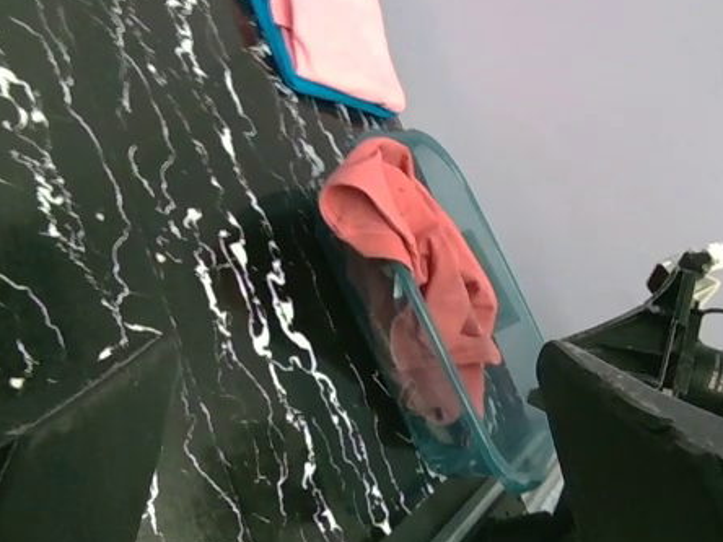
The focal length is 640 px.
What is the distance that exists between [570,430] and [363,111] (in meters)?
0.715

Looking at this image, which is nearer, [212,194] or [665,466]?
[665,466]

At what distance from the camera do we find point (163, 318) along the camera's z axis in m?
0.422

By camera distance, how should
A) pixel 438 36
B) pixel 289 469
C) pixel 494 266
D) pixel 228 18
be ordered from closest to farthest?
1. pixel 289 469
2. pixel 228 18
3. pixel 494 266
4. pixel 438 36

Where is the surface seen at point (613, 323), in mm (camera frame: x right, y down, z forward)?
(185, 38, 464)

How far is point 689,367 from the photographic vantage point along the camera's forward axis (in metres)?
0.457

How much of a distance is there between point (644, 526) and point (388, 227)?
1.442 ft

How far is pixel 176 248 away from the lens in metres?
0.456

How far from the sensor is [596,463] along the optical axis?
11.6cm

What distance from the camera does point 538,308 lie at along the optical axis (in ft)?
2.861

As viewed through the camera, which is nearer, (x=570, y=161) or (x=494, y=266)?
(x=494, y=266)

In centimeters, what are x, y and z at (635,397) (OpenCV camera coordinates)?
(4.5, 2.1, 10.4)

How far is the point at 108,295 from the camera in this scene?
39.3 cm

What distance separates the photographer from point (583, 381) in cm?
12.4

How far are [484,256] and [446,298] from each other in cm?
15.5

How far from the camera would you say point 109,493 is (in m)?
0.111

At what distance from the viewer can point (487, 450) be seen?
52.8 centimetres

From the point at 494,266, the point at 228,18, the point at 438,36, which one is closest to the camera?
the point at 228,18

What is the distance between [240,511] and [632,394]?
0.353 m

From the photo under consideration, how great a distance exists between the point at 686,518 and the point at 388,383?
508 mm

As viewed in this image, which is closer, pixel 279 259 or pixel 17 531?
pixel 17 531

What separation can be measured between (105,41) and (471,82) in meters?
0.549

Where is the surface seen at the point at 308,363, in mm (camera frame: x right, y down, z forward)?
(-43, 76, 521)
